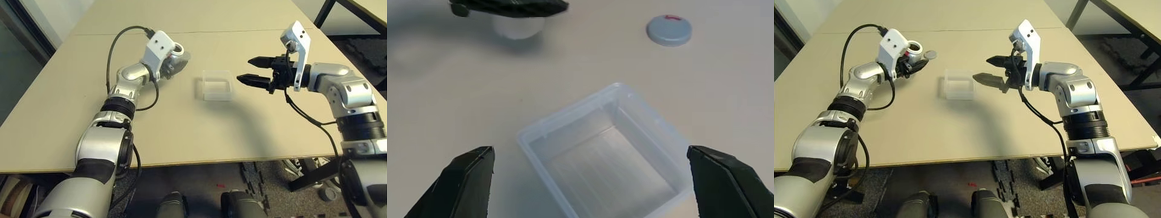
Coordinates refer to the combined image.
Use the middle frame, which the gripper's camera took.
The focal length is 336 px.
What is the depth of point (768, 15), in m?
0.392
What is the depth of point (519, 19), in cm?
31.4
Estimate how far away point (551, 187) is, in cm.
25.4
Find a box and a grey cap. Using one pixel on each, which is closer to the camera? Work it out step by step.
Box: at (608, 164), depth ~ 28.2 cm
Grey cap: at (669, 29), depth ~ 37.8 cm
Comparison: 28.2 < 37.8
Answer: box
